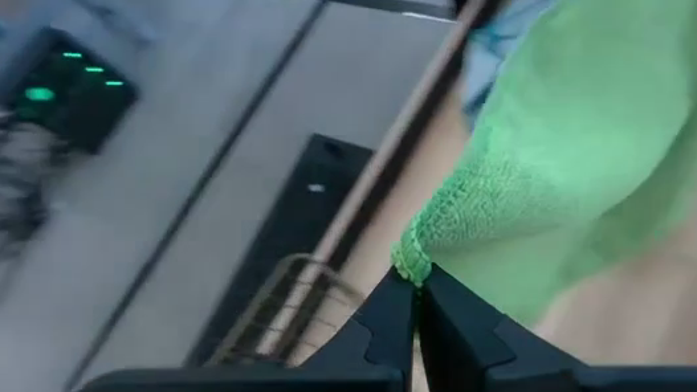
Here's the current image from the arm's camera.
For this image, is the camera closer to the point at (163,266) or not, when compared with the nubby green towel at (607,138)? No
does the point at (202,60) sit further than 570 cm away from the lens No
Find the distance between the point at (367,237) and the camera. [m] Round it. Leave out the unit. 0.53
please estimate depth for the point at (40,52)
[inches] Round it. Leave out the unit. 93
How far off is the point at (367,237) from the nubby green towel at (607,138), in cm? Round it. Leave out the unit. 38
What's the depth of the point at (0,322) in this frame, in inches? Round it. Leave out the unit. 92
